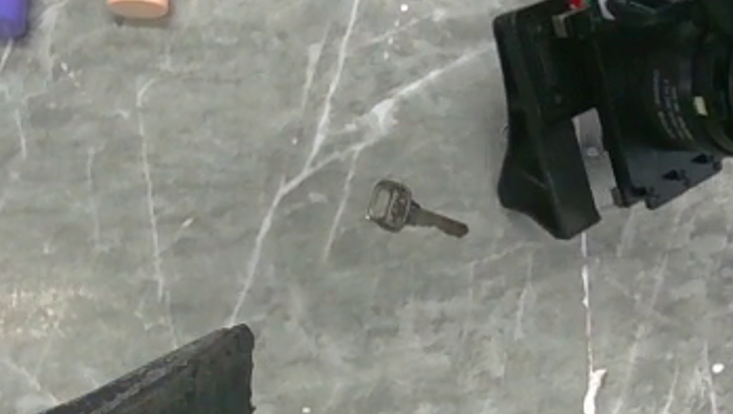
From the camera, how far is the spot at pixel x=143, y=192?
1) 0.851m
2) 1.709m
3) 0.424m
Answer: 3
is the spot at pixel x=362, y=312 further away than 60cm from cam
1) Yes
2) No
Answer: 2
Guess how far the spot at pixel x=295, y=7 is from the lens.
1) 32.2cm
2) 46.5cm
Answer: 2
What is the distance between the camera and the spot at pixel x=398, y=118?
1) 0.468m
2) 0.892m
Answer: 1
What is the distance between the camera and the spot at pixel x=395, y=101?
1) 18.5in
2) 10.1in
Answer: 1
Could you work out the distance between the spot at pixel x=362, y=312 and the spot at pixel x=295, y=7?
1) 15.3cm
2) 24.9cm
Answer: 1
